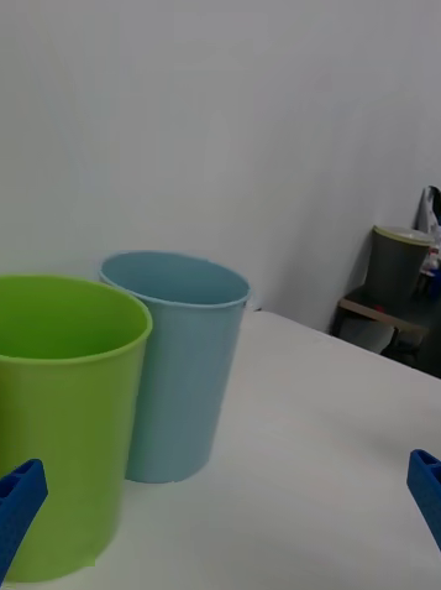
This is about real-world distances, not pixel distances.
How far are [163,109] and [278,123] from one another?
1.045 ft

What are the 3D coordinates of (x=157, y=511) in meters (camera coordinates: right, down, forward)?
(-0.066, 0.227, 0.494)

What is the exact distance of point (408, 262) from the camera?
1.64m

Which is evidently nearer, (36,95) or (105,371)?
(105,371)

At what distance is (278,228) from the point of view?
1.04 meters

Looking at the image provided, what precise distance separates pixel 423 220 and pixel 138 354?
2241mm

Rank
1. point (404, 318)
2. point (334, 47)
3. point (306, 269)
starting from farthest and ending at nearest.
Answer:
point (404, 318), point (306, 269), point (334, 47)

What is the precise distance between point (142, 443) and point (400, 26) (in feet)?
4.04

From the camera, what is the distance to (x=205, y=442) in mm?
551

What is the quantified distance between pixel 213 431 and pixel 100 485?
187mm

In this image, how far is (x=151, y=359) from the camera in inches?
18.52

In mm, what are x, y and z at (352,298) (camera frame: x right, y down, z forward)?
(457, 14, 1671)

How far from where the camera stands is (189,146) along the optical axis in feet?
2.28

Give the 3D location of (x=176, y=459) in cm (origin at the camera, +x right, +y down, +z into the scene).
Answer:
(-4.9, 18.2, 52.6)

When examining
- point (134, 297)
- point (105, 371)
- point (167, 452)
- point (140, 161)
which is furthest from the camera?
point (140, 161)

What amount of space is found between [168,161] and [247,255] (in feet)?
1.09

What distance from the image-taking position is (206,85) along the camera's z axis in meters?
0.69

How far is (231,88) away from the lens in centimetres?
73.2

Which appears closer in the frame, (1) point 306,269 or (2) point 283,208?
(2) point 283,208

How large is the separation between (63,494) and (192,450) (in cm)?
18.9

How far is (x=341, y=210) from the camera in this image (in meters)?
1.34

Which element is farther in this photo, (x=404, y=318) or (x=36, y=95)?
(x=404, y=318)

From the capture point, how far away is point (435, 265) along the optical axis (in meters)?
1.91
